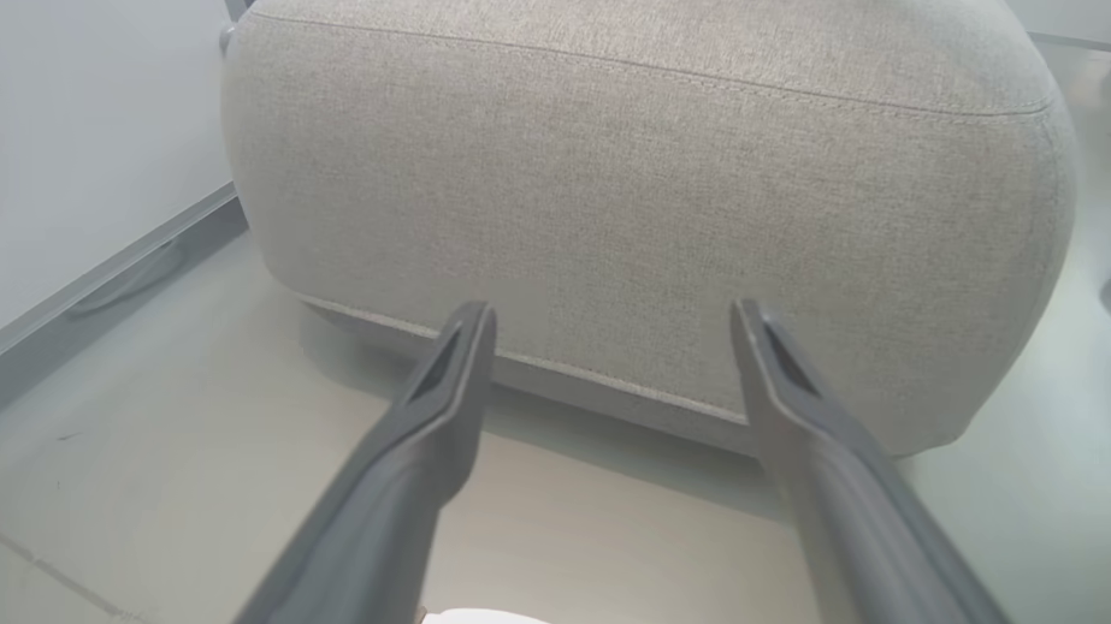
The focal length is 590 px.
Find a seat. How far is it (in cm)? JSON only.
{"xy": [648, 142], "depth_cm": 29.3}
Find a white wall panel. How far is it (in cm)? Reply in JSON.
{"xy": [11, 59], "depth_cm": 44.0}
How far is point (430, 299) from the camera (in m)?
0.396
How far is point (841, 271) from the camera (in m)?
0.287
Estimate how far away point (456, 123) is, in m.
0.320
